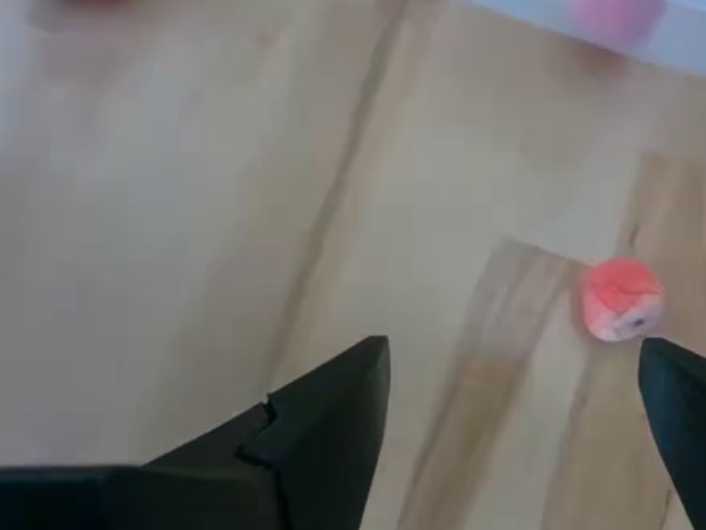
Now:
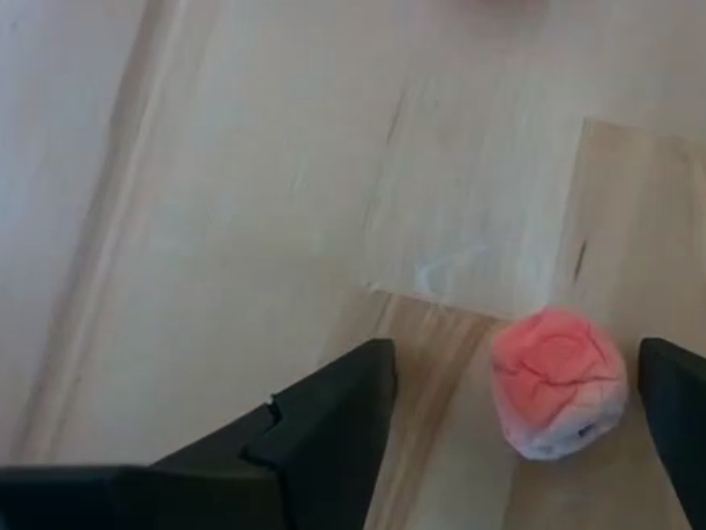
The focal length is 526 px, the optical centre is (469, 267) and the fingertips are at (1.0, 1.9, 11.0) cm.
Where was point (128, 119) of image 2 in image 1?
[365, 113]
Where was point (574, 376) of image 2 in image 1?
[637, 289]
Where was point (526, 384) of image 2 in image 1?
[608, 291]
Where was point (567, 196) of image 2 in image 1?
[628, 195]
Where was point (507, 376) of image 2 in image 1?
[595, 288]
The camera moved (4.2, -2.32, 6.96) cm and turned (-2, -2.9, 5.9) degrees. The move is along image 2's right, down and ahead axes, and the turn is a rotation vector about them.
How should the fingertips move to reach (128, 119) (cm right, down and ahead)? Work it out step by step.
In image 1: (365, 113)
Lens distortion: small
Without the rotation = (365, 113) rotated by (2, 2.9, -5.9) degrees = (375, 105)
Parallax in x = 375 - 128 = 247 px
Pixels from centre = 375 - 469 = -94 px
Depth = (focal length × move right - pixels from centre × move ahead) / parallax = (526 × 4.2 - (-94) × 6.96) / 247 = (2209.2 - (-654.24)) / 247 = 2863.44 / 247 = 11.6 cm
Right of the camera = (x - centre x) × depth / focal length = (128 - 469) × 11.6 / 526 = -7.5 cm
Down from the camera = (y - centre y) × depth / focal length = (119 - 267) × 11.6 / 526 = -3.3 cm
Offset = (right, down, depth) - fingertips = (-7.5, -3.3, 11.6) - (1.0, 1.9, 11.0) = (-8.5, -5.2, 0.6) cm
If I closed now, would that point be between the fingertips? no
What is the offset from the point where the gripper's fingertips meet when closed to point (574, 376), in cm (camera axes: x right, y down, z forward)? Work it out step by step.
In image 1: (637, 289)
Lens distortion: small
Without the rotation = (637, 289) rotated by (2, 2.9, -5.9) degrees = (667, 252)
Parallax in y = 252 - 376 = -124 px
Pixels from centre = 252 - 267 = -15 px
Depth = (focal length × move down - pixels from centre × move ahead) / parallax = (526 × (-2.32) - (-15) × 6.96) / (-124) = (-1220.32 - (-104.4)) / (-124) = -1115.92 / (-124) = 9.0 cm
Right of the camera = (x - centre x) × depth / focal length = (574 - 469) × 9.0 / 526 = 1.8 cm
Down from the camera = (y - centre y) × depth / focal length = (376 - 267) × 9.0 / 526 = 1.9 cm
Offset = (right, down, depth) - fingertips = (1.8, 1.9, 9.0) - (1.0, 1.9, 11.0) = (0.8, 0.0, -2.0) cm
If I closed now, would that point be between the fingertips? yes
